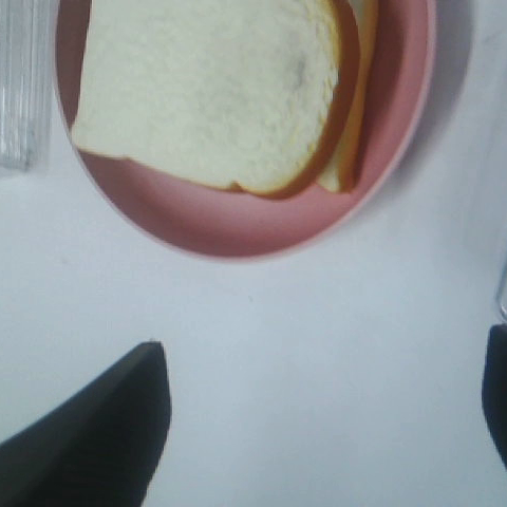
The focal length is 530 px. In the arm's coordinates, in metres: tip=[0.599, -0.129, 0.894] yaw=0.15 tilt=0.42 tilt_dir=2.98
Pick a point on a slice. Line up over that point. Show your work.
Slice: at (227, 95)
Where the gripper would land: (433, 230)
Offset right in the image ≈ -0.085 m
Offset up in the image ≈ 0.062 m
Image right, in the arm's axes = (cos(yaw), sin(yaw)) = (cos(0.15), sin(0.15)) = (0.989, 0.149)
Image up, in the arm's axes = (-sin(yaw), cos(yaw)) = (-0.149, 0.989)
Move = offset right × image right + offset up × image up = -0.085 × (0.989, 0.149) + 0.062 × (-0.149, 0.989) = (-0.093, 0.049) m
Target = tip + move = (0.599, -0.129) + (-0.093, 0.049) = (0.506, -0.080) m
Distance to move = √((-0.093)² + 0.049²) = 0.105 m
Lined up before moving (within 0.02 m)? 0.105 ≥ 0.02, so no
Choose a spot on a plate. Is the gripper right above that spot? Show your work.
Plate: at (204, 221)
Where the gripper would land: (433, 230)
Offset right in the image ≈ -0.124 m
Offset up in the image ≈ -0.005 m
Image right, in the arm's axes = (cos(yaw), sin(yaw)) = (cos(0.15), sin(0.15)) = (0.989, 0.149)
Image up, in the arm's axes = (-sin(yaw), cos(yaw)) = (-0.149, 0.989)
Move = offset right × image right + offset up × image up = -0.124 × (0.989, 0.149) + (-0.005) × (-0.149, 0.989) = (-0.122, -0.023) m
Target = tip + move = (0.599, -0.129) + (-0.122, -0.023) = (0.477, -0.152) m
Distance to move = √((-0.122)² + (-0.023)²) = 0.124 m
Lined up (within 0.02 m)? 0.124 ≥ 0.02, so no
